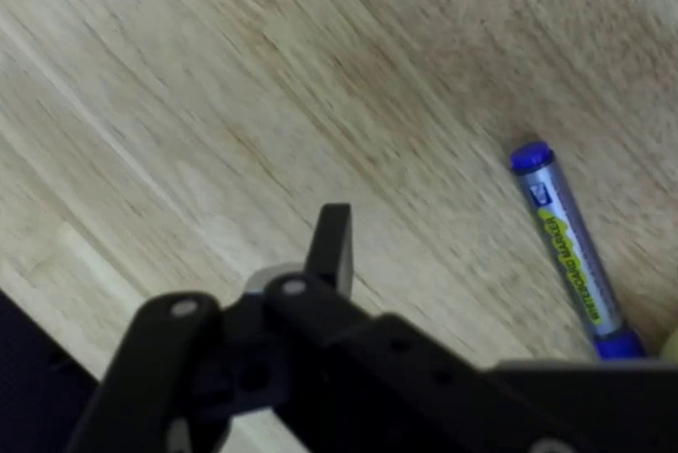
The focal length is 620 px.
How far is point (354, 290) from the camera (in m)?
0.308
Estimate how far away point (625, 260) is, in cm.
27.6
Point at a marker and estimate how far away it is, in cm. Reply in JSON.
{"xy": [535, 166], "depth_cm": 25.3}
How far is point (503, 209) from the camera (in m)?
0.279
